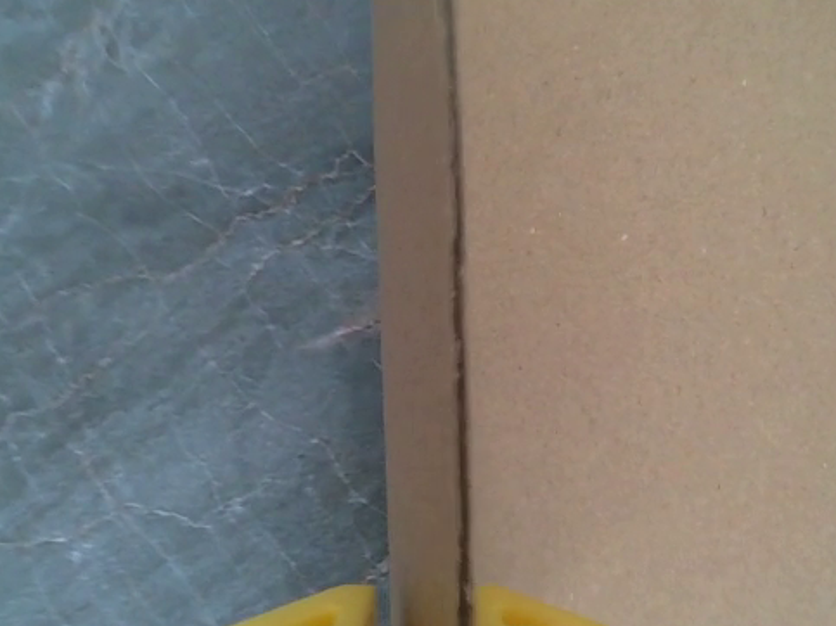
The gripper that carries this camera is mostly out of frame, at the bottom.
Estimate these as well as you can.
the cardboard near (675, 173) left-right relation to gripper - right
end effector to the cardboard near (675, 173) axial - 90 mm
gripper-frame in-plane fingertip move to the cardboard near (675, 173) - 59 mm to the right and 44 mm up
